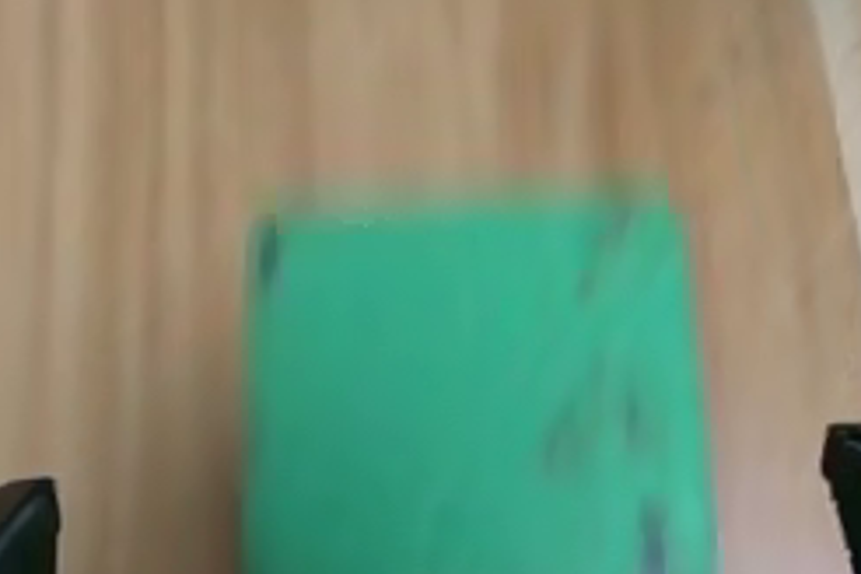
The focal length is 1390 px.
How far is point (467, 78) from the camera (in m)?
0.223
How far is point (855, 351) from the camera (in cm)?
19.9
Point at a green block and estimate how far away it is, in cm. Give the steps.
Location: (474, 386)
Edges: (249, 440), (704, 418)
Size in the image = √((704 - 249)² + (440 - 418)²) = 456 px
Real size ≈ 4.1 cm
Depth = focal length × real size / size in the image = 1390 × 4.1 / 456 = 12.5 cm
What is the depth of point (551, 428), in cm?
12.5
